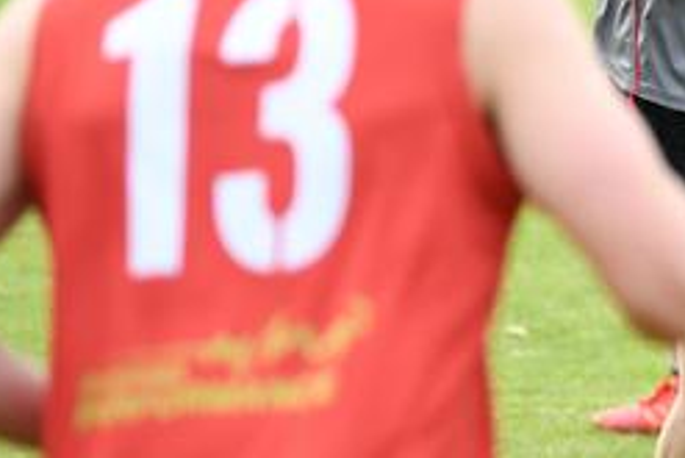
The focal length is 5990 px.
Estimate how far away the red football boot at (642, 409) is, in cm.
1425.0
